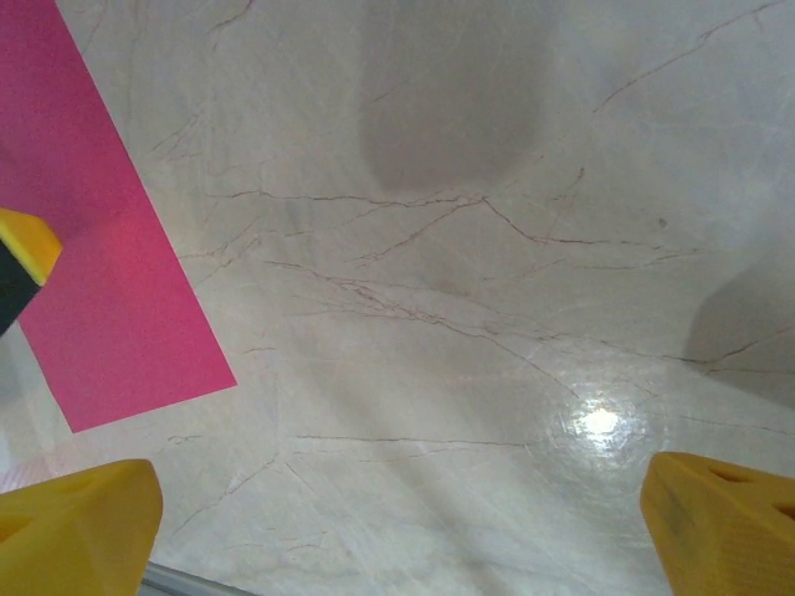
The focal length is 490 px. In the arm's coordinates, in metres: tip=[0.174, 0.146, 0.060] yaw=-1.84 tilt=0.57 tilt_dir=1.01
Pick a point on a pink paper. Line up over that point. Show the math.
Pink paper: pixel (117, 329)
Going straight down, the gripper lands at: (497, 375)
Offset right in the picture ≈ -0.198 m
Offset up in the picture ≈ -0.023 m (measured in the arm's xy plane; from this camera angle, the point appears above the landing spot)
Picture right, in the arm's axes = (cos(yaw), sin(yaw)) = (cos(-1.84), sin(-1.84)) = (-0.266, -0.964)
Picture up, in the arm's axes = (-sin(yaw), cos(yaw)) = (0.964, -0.266)
Move = offset right · picture right + offset up · picture up = -0.198 · (-0.266, -0.964) + (-0.023) · (0.964, -0.266) = (0.030, 0.197) m
New position = tip + move = (0.174, 0.146) + (0.030, 0.197) = (0.204, 0.343) m
Distance to move = √(0.030² + 0.197²) = 0.199 m
Already lined up (within 0.02 m)? 0.199 ≥ 0.02, so no
